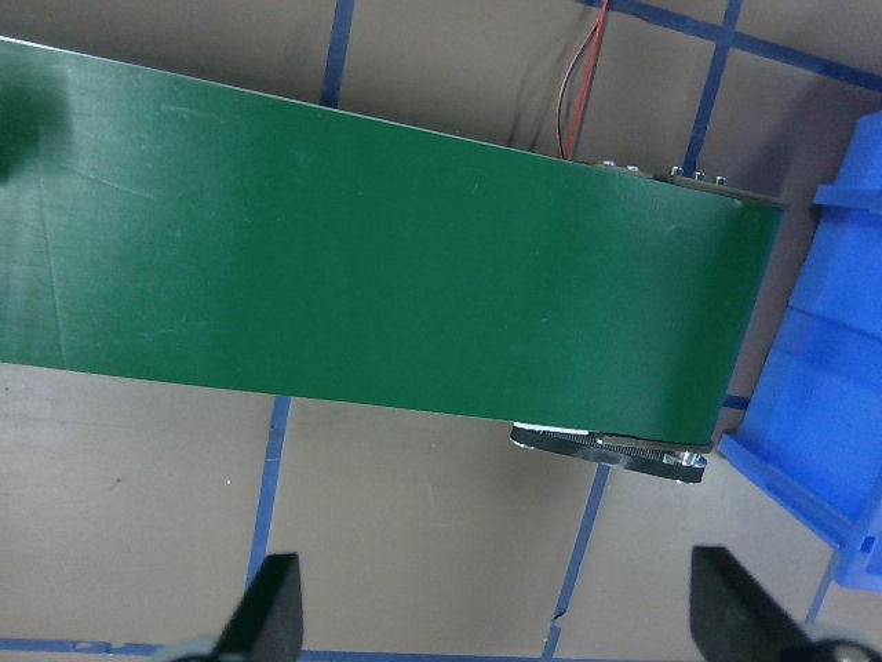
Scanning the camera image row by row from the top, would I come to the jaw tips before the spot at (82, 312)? No.
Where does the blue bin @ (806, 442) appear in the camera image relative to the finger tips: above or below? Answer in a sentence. The blue bin @ (806, 442) appears above the finger tips in the camera image.
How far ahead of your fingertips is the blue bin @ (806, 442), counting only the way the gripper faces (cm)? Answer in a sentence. The forward offset of the blue bin @ (806, 442) from the gripper's fingertips along the approach axis is 25.9 cm.
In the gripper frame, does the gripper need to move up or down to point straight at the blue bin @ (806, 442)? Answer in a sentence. For pointing at the blue bin @ (806, 442), the required vertical shift in the end effector's frame is down.
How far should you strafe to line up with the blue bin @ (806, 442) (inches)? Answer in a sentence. The lateral shift required before the jaws line up with the blue bin @ (806, 442) is 8.9 in to the right.
